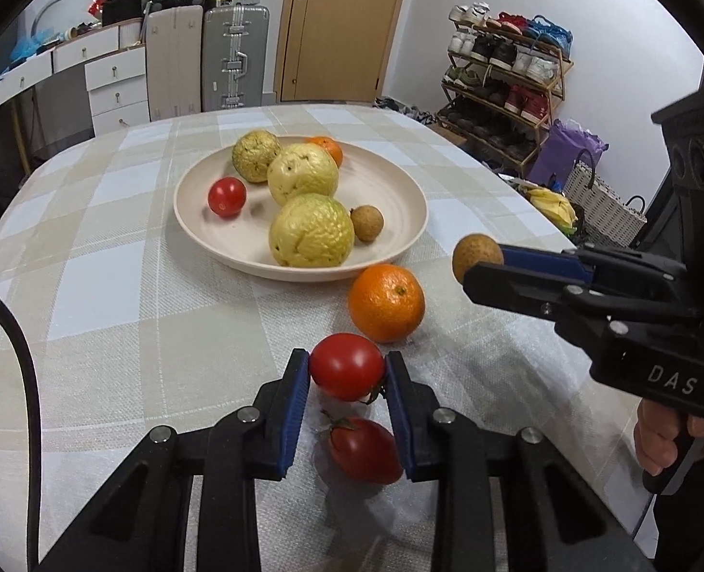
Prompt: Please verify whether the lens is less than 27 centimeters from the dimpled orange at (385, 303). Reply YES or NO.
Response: YES

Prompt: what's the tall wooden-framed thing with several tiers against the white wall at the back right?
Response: It's a shoe rack filled with pairs of shoes.

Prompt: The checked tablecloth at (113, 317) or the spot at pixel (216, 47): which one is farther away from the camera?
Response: the spot at pixel (216, 47)

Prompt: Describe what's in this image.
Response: Two black grippers work at a table with a checked cloth, one holding a small red tomato and the other a small round brown fruit, with a plate of mixed fruit in front of them and a shoe rack and suitcases in the background.

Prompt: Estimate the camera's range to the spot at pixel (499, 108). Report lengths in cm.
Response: 139.2 centimeters or so.

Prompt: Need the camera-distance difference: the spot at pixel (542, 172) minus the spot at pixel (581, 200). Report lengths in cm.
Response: It's 39.0 centimeters deeper.

